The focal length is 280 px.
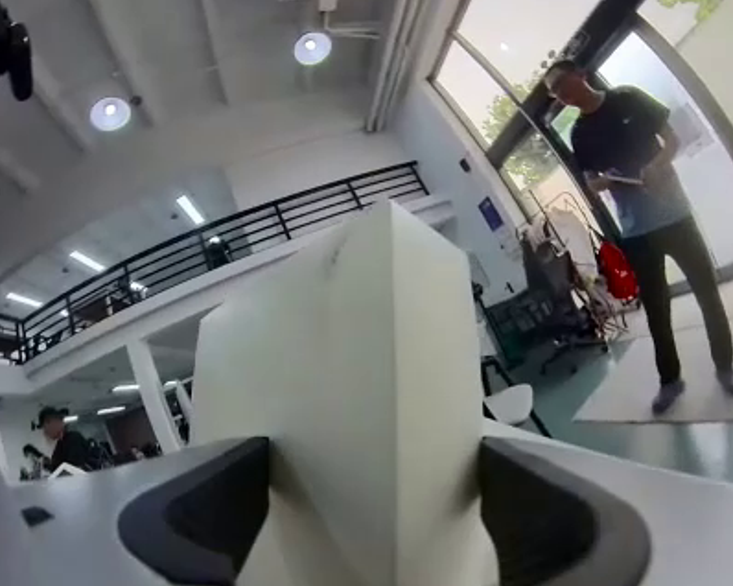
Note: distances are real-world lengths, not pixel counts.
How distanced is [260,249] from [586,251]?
423.3 cm

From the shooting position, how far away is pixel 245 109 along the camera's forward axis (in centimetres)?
454.2

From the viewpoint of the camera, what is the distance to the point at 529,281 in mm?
3205

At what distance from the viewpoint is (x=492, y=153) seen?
3.445 metres

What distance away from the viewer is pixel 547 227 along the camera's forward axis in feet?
8.497

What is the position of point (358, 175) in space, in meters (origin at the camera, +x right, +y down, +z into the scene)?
(-0.143, -1.988, 4.505)

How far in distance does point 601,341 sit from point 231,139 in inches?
242.66

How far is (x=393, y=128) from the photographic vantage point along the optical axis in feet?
16.183

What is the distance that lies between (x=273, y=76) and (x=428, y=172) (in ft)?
10.950

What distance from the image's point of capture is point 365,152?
15.764 feet

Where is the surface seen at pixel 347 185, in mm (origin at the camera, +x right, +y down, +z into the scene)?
(-328, -1820, 4500)

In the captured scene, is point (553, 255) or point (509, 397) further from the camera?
point (553, 255)

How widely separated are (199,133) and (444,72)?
439.5 cm

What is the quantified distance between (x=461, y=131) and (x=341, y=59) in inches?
106.21

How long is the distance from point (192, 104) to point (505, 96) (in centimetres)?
514.0

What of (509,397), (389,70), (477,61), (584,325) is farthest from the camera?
(389,70)

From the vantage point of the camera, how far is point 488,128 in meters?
3.385

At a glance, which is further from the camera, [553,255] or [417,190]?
[417,190]

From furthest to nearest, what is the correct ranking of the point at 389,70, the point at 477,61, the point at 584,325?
the point at 389,70, the point at 477,61, the point at 584,325

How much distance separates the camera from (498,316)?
3.907 metres

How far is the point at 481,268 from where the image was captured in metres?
4.276

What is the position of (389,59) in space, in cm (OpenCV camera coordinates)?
(34.3, -359.4, 353.8)
